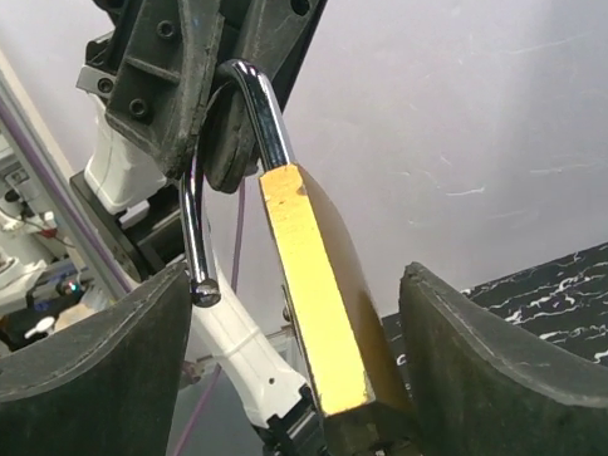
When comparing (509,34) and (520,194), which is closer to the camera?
(509,34)

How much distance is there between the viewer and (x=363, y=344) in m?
0.09

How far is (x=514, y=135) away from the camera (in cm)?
79.8

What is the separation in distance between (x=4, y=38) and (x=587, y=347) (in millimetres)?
846

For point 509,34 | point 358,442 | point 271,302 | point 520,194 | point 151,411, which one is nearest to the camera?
point 358,442

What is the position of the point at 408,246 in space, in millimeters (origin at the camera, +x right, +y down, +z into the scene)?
(169, 30, 884)

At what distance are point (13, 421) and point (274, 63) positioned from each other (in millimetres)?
136

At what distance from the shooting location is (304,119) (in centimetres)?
78.1

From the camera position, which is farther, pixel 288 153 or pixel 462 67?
pixel 462 67

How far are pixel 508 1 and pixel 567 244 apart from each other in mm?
387

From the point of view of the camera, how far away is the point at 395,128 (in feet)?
2.59

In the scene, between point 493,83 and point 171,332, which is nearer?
point 171,332

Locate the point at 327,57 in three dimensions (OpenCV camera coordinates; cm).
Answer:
(3.2, -23.5, 74.0)

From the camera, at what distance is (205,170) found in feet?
0.50

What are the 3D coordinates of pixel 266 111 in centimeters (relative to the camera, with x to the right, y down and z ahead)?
(-0.9, -2.8, 12.9)

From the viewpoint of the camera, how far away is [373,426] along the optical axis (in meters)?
0.09

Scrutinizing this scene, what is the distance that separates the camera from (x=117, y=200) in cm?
50.9

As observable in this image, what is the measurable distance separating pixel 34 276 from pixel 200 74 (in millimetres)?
1409

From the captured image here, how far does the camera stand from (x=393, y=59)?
0.74 m

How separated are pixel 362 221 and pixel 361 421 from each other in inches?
30.80

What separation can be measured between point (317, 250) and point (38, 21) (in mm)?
734

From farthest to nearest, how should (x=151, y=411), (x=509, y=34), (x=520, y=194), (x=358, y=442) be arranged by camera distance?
(x=520, y=194) > (x=509, y=34) > (x=151, y=411) > (x=358, y=442)

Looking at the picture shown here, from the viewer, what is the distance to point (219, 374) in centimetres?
91.4
